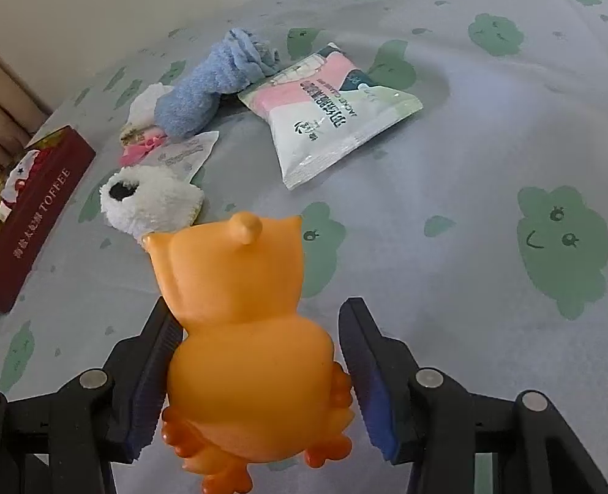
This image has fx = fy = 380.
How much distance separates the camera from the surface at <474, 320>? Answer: 14.2 cm
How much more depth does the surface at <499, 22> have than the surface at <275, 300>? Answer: 13.5 cm
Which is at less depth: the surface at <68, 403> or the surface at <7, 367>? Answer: The surface at <68, 403>
